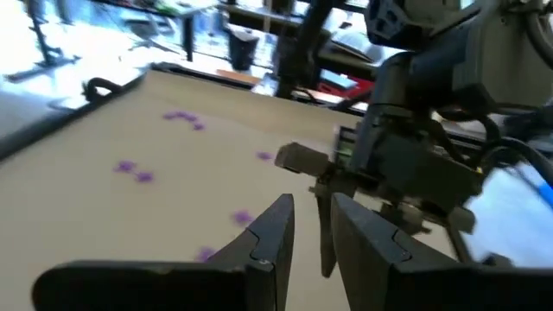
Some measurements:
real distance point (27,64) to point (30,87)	50 cm.
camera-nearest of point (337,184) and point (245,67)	Point (337,184).
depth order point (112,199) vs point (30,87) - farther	Point (30,87).
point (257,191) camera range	48 cm.
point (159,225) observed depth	39 cm.
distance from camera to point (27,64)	254 cm.
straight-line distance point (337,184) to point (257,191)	27 cm.
